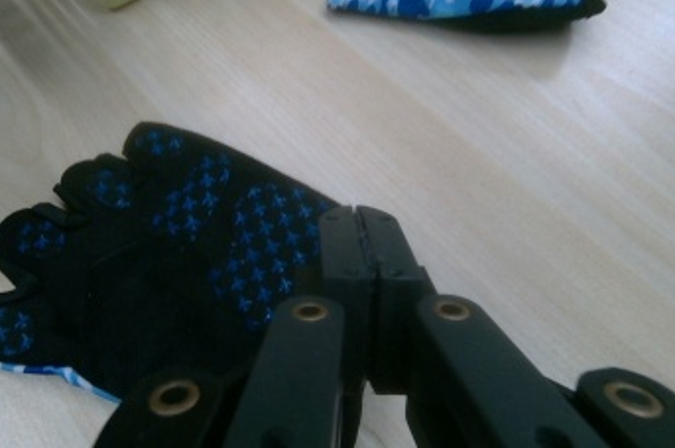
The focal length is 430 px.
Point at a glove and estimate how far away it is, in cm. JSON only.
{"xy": [150, 270], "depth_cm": 12.9}
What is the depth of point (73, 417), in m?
0.121
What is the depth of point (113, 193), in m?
0.144
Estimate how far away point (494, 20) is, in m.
0.182
